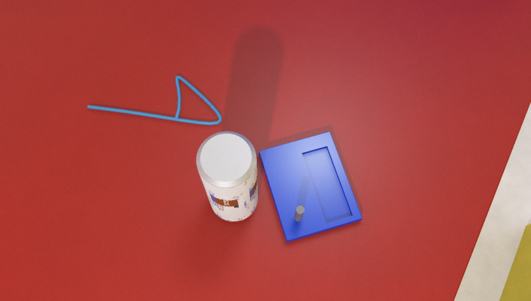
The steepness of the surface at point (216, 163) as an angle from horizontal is 0°.
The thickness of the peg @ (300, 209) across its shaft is 9 millimeters.
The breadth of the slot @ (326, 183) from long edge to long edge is 30 millimeters.
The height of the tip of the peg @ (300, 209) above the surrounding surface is 33 millimeters.
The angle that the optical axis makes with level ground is 69°.
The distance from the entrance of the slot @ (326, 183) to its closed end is 5 millimeters.
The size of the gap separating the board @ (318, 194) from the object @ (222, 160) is 15 millimeters.
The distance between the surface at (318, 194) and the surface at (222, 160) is 161 millimeters.
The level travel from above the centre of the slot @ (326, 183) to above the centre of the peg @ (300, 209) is 51 millimeters.
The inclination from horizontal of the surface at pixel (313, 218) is 0°.
